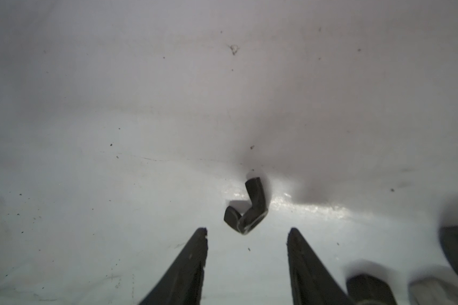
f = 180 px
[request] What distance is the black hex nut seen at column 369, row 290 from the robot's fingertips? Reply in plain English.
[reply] Straight-line range from the fingertips to the black hex nut seen at column 369, row 290: 0.074 metres.
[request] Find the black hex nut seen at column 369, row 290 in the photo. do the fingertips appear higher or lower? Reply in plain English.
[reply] In the photo, the fingertips appear higher than the black hex nut seen at column 369, row 290.
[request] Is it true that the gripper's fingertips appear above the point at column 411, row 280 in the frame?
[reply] Yes.
